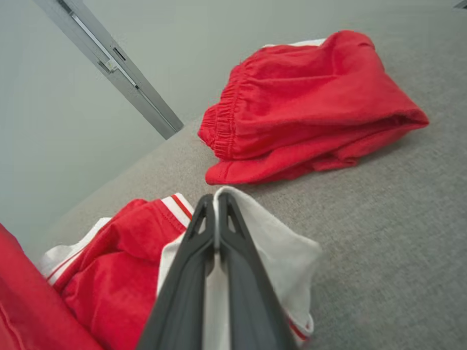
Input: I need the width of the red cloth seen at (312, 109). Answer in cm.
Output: It measures about 15.1 cm.
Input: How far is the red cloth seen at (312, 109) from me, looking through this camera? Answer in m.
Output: Somewhere near 0.164 m.
